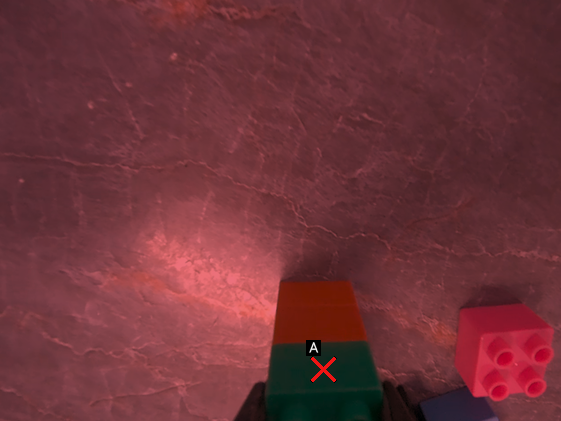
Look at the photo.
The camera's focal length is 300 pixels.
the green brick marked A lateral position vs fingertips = Right by 0.1 centimeters.
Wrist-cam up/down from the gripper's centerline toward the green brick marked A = Up.
